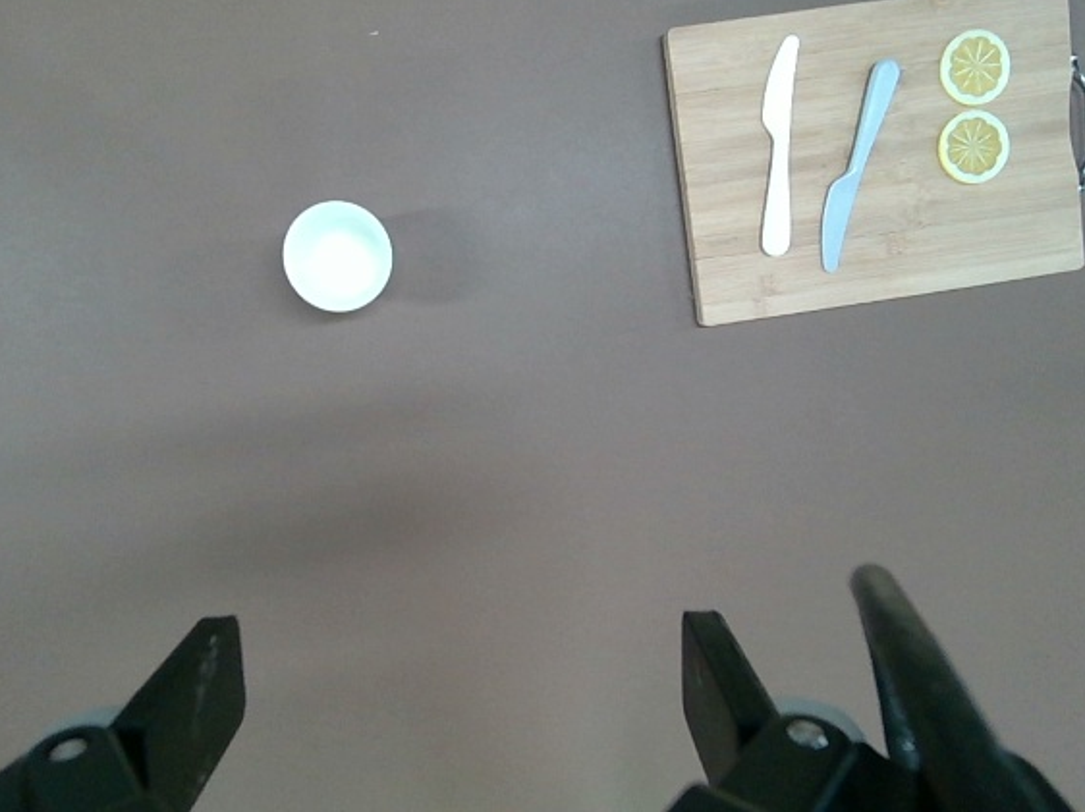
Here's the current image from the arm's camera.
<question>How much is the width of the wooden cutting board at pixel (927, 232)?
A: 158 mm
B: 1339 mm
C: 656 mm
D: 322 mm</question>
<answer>D</answer>
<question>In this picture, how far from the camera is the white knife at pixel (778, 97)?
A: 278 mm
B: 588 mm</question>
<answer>B</answer>
